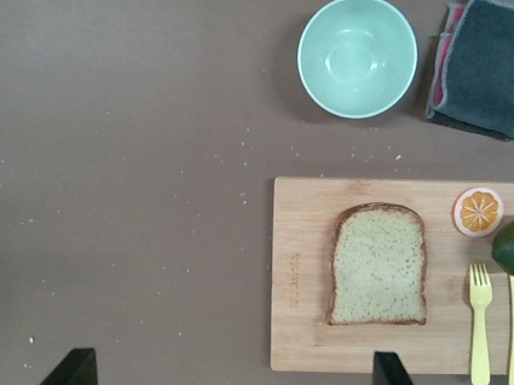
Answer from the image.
What's the actual width across the orange slice?
Answer:
About 57 millimetres.
Calculate the distance from the orange slice at column 478, row 208 to the wooden cutting board at column 309, row 205.
Answer:
About 192 millimetres.
Compute the depth of the orange slice in camera coordinates.
Answer:
About 528 millimetres.
